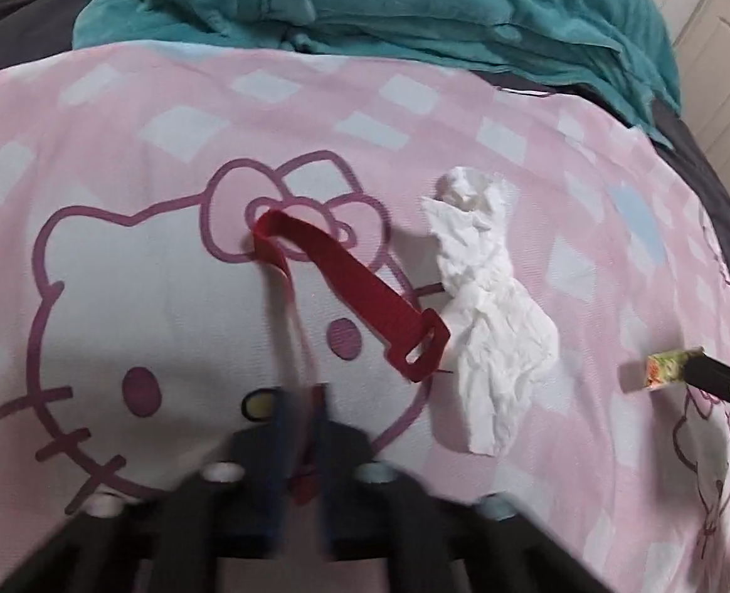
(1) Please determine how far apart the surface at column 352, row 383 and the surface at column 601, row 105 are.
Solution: Approximately 48.2 centimetres
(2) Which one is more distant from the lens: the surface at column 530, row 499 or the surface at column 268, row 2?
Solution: The surface at column 268, row 2
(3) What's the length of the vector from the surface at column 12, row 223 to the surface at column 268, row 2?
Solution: Approximately 21.8 centimetres
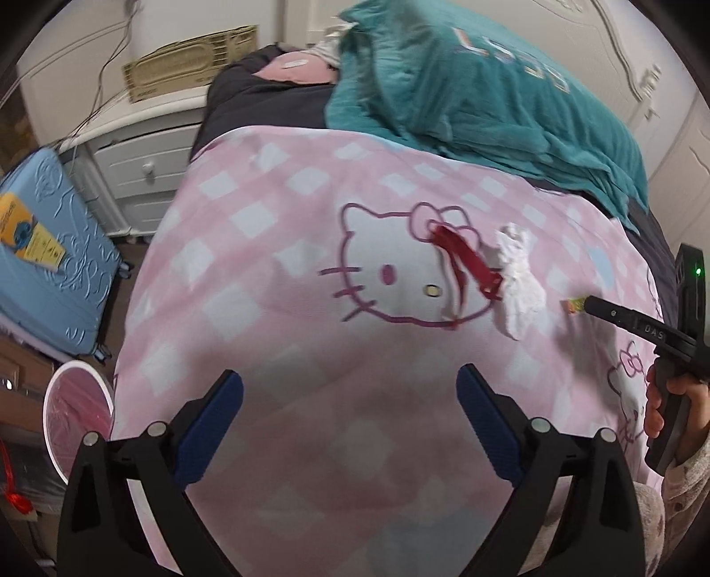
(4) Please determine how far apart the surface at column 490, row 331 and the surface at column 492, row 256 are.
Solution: Approximately 8.5 centimetres
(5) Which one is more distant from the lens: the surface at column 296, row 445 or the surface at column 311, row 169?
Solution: The surface at column 311, row 169
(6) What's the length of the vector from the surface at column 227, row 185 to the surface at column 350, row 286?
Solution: Approximately 17.7 centimetres
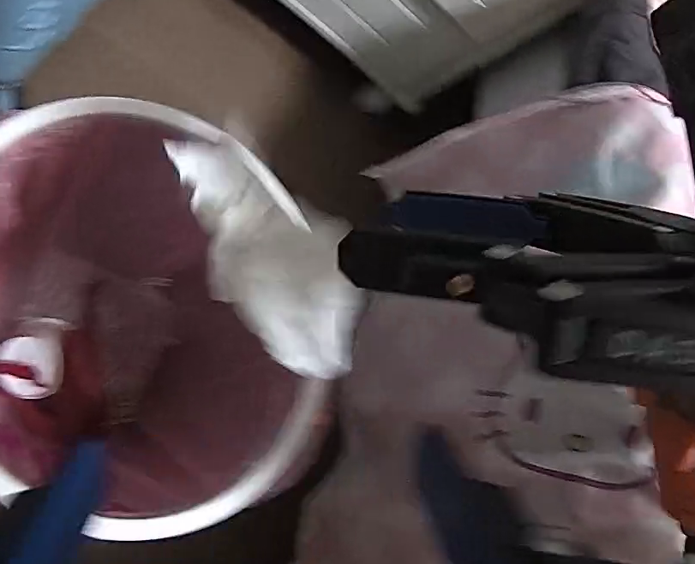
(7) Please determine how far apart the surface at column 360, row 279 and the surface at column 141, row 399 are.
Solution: Approximately 35.2 centimetres
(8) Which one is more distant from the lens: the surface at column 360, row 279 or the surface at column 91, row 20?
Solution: The surface at column 91, row 20
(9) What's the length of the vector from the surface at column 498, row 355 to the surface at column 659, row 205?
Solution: Approximately 19.0 centimetres
